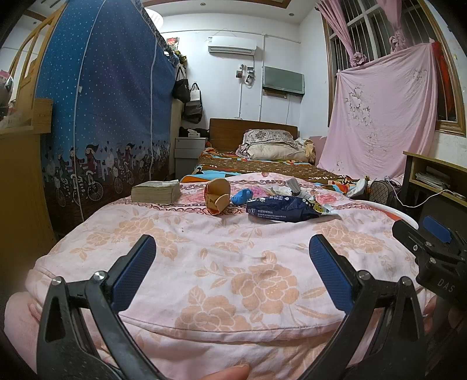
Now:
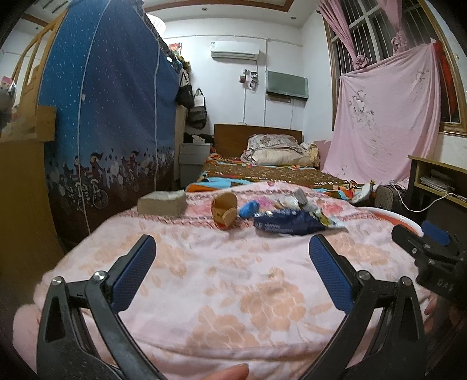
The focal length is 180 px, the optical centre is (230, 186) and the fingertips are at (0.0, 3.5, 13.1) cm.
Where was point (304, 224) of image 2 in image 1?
[297, 211]
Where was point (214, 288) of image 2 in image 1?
[205, 269]
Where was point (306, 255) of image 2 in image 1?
[298, 240]
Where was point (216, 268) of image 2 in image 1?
[208, 250]
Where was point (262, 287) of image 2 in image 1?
[255, 270]
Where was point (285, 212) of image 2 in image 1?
[278, 198]
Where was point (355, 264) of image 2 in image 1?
[349, 251]
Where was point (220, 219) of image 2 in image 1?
[213, 204]
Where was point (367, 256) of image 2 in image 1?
[362, 244]
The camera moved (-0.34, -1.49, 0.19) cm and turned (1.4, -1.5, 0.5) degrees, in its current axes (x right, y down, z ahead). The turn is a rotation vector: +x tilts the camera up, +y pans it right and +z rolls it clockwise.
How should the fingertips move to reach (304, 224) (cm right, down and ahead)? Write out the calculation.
Same point in image 1: (297, 211)
Lens distortion: too large to triangulate
Depth by eye ≈ 25.2 cm
Right of the camera ≈ 11.2 cm
Down from the camera ≈ 5.8 cm
From the fingertips = (right, down, depth) - fingertips = (11.2, 5.8, 25.2) - (0.0, 3.5, 13.1) = (11.2, 2.3, 12.1) cm
If I closed now, would that point be between the fingertips? no
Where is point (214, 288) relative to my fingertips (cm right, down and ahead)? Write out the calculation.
Same point in image 1: (205, 269)
Lens distortion: too large to triangulate
Depth by eye ≈ 15.1 cm
Right of the camera ≈ -1.5 cm
Down from the camera ≈ 9.7 cm
From the fingertips = (right, down, depth) - fingertips = (-1.5, 9.7, 15.1) - (0.0, 3.5, 13.1) = (-1.5, 6.2, 2.0) cm
If I closed now, would that point be between the fingertips? no
